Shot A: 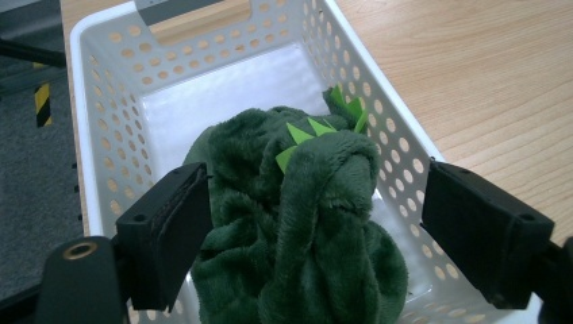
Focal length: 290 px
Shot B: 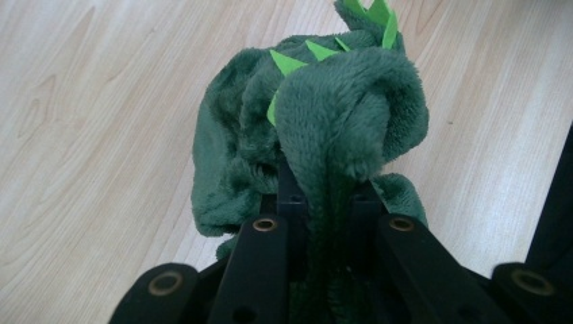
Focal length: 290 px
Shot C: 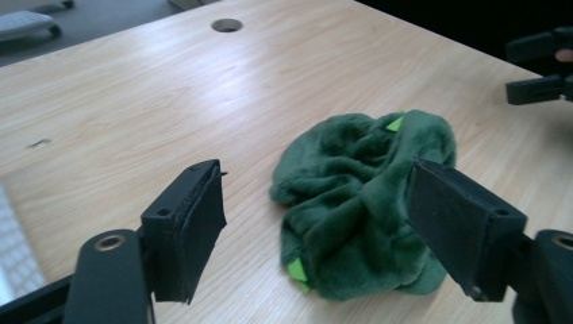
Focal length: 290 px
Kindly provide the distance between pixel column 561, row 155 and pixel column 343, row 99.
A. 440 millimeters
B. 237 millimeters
B. 237 millimeters
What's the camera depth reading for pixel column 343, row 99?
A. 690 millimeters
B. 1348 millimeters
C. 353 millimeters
C. 353 millimeters
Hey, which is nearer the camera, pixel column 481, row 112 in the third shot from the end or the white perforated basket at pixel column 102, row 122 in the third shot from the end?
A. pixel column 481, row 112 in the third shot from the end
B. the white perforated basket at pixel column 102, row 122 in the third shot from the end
B. the white perforated basket at pixel column 102, row 122 in the third shot from the end
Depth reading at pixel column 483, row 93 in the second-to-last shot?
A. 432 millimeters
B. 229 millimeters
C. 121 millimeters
B. 229 millimeters
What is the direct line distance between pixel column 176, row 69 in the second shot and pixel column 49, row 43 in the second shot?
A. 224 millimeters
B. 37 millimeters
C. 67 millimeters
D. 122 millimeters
D. 122 millimeters
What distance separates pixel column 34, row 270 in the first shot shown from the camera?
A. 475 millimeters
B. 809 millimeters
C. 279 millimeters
B. 809 millimeters
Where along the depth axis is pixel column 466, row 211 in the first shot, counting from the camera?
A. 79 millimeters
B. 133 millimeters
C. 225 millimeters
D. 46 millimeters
A. 79 millimeters
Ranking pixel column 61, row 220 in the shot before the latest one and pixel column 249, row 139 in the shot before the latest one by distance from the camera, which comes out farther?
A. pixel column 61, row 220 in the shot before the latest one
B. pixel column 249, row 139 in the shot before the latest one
A. pixel column 61, row 220 in the shot before the latest one
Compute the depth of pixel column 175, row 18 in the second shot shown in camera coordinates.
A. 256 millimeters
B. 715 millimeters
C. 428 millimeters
A. 256 millimeters
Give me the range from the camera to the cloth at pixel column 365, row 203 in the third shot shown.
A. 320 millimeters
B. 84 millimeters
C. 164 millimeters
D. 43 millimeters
C. 164 millimeters
